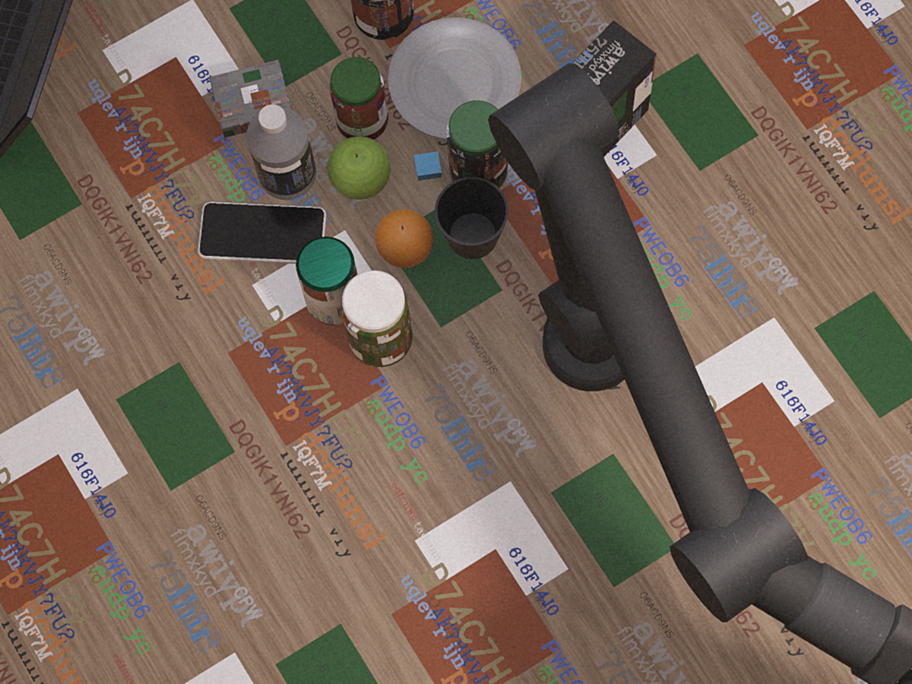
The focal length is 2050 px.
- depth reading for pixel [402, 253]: 8 ft
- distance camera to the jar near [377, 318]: 7 ft
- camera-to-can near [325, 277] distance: 7 ft
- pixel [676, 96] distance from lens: 8 ft
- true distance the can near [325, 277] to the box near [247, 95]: 1 ft
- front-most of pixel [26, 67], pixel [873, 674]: Pixel [873, 674]
